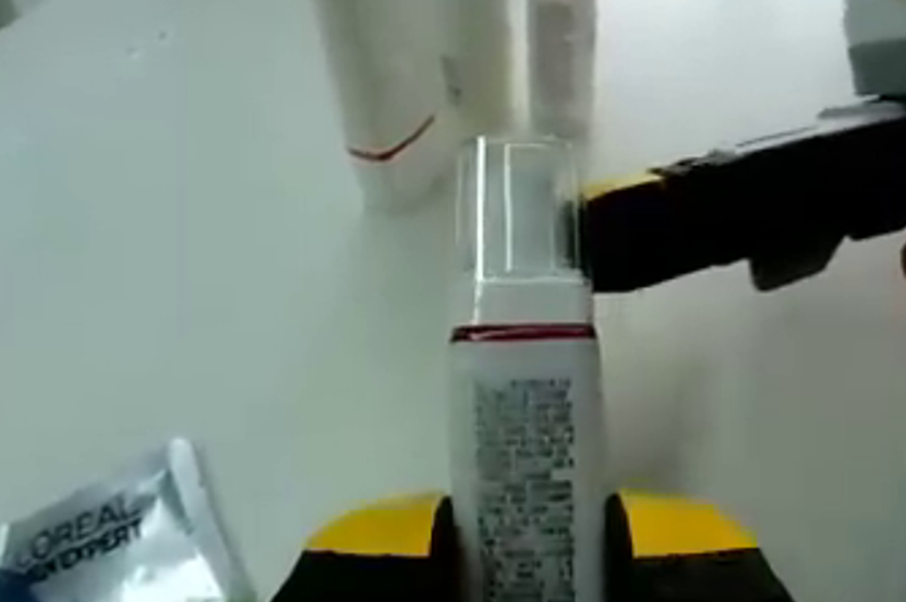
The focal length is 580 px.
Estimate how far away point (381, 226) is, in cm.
24.0
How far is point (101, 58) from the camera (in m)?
0.414
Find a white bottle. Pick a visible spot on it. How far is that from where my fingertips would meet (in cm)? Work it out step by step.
Where the fingertips would meet: at (512, 454), depth ≈ 12.4 cm
White bottle: at (530, 484), depth ≈ 9.6 cm
Forward = object depth - fingertip depth = 9.6 - 12.4 = -2.8 cm
Right of the fingertips ≈ 0.4 cm
Down from the fingertips ≈ -0.6 cm
Distance = √(forward² + right² + down²) = √((-2.8)² + 0.4² + (-0.6)²) = 2.9 cm
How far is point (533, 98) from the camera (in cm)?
27.4
